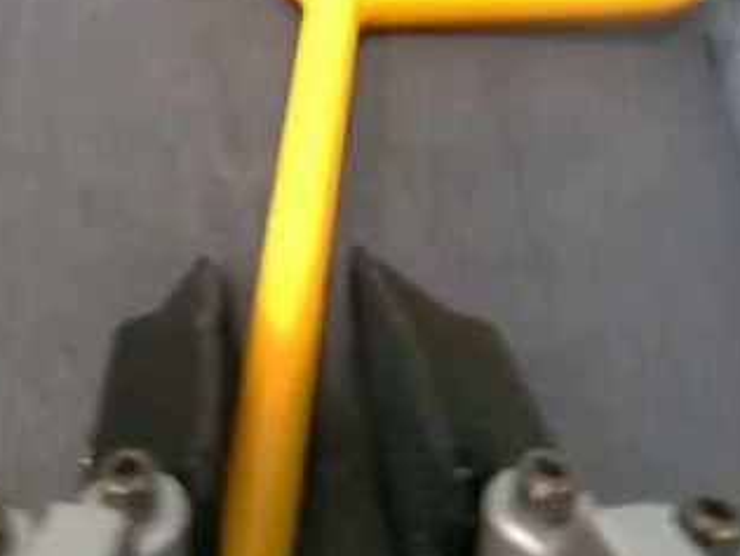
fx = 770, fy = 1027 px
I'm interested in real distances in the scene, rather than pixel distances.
Measured point to point, the spot at column 574, row 543 and the spot at column 299, row 428 are fifty-eight millimetres apart.
Seen from the camera, the spot at column 459, row 71 lies further off than the spot at column 250, row 428 by about forty-six millimetres.
Seen from the camera, the spot at column 574, row 543 lies at a depth of eighty-nine millimetres.
The camera's distance to the spot at column 299, row 428 comes out to one hundred thirty-six millimetres.
The camera sees the spot at column 670, row 275 at a depth of one hundred eighty-six millimetres.
Along the camera's viewing axis, the spot at column 736, row 254 is one hundred ninety-one millimetres out.
The distance separating the spot at column 459, row 71 and the spot at column 736, row 254 is roughly seventy-one millimetres.
